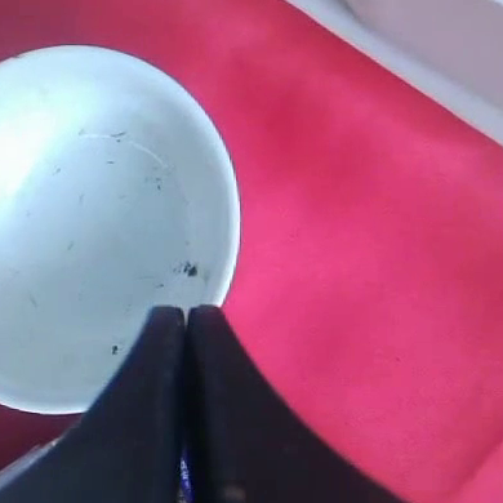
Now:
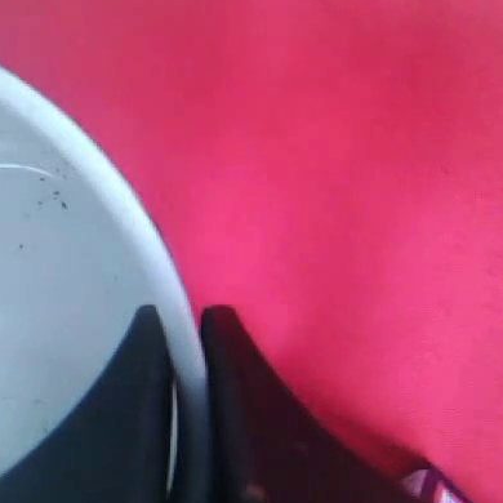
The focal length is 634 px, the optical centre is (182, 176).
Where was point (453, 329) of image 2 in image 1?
[255, 273]
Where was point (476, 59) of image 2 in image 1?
[310, 121]
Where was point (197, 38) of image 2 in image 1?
[153, 54]
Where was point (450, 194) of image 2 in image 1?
[276, 194]
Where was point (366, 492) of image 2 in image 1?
on the gripper
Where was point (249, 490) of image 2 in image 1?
on the gripper
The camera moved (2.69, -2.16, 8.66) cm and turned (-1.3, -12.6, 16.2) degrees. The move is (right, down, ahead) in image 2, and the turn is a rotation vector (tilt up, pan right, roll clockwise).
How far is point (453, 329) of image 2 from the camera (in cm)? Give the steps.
Same point in image 1: (255, 273)
Lens distortion: small
Without the rotation = (255, 273) rotated by (1.3, 12.6, -16.2) degrees = (424, 218)
Disparity in y = 218 - 329 = -111 px
Pixels from centre = 218 - 176 = 42 px
Depth = (focal length * move down - pixels from centre * move ahead) / disparity = (634 * (-2.16) - 42 * 8.66) / (-111) = (-1369.44 - 363.72) / (-111) = -1733.16 / (-111) = 15.6 cm
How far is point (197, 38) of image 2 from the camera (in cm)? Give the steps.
Same point in image 1: (153, 54)
Lens distortion: small
Without the rotation = (153, 54) rotated by (1.3, 12.6, -16.2) degrees = (256, 31)
Disparity in x = 256 - 197 = 59 px
Pixels from centre = 256 - 182 = 74 px
Depth = (focal length * move right - pixels from centre * move ahead) / disparity = (634 * 2.69 - 74 * 8.66) / 59 = (1705.46 - 640.84) / 59 = 1064.62 / 59 = 18.0 cm
